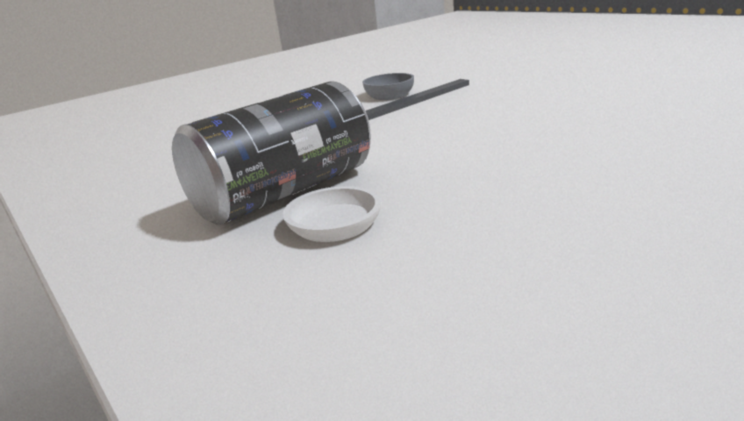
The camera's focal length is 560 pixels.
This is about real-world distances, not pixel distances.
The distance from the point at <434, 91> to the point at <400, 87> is 0.036 metres.
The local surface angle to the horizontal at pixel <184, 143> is 90°.
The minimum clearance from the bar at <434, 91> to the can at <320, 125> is 0.089 metres.
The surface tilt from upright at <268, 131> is 41°.
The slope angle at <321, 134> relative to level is 72°.
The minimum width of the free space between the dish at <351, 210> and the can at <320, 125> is 0.011 metres.
